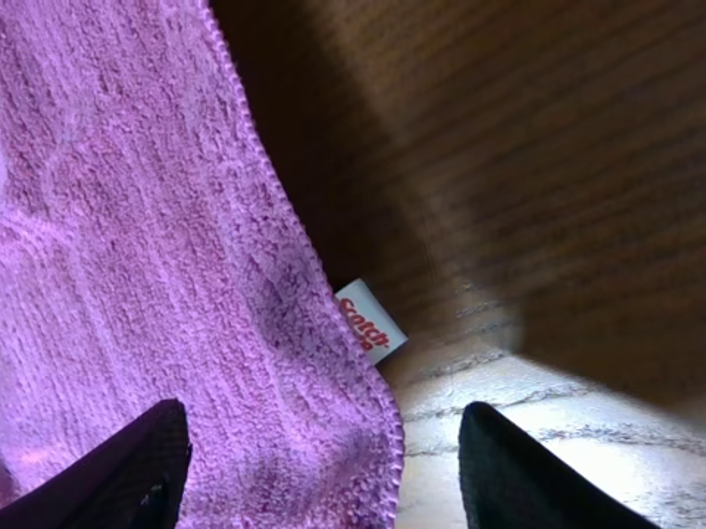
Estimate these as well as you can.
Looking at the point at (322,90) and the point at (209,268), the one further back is the point at (209,268).
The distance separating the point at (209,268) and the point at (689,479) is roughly 0.127 meters.
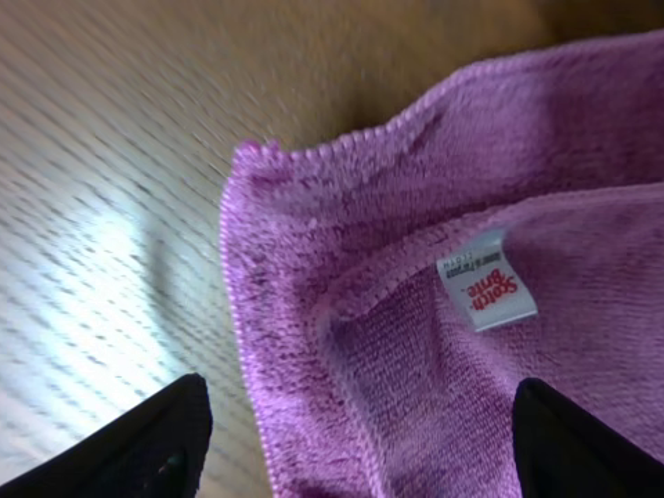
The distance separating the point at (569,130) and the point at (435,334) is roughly 0.070 meters.
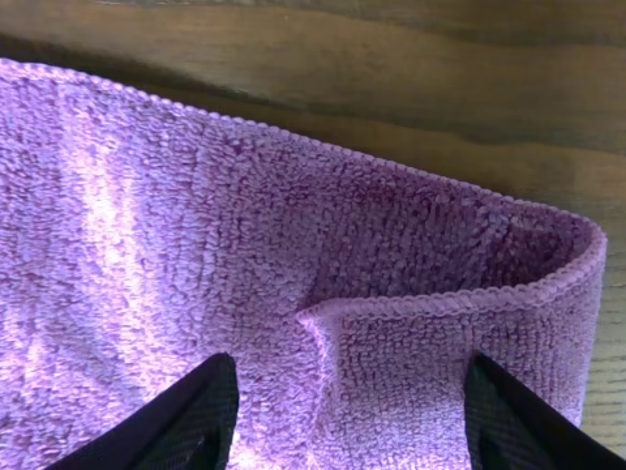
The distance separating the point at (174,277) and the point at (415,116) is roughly 0.076 meters.
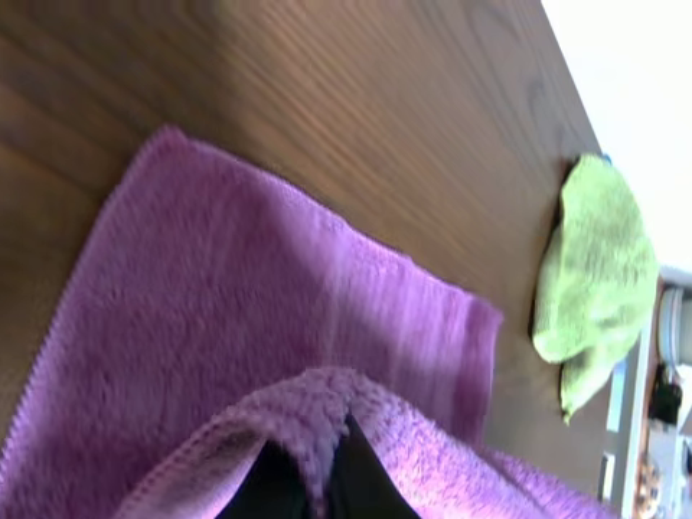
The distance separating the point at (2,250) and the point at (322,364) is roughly 0.145 meters.
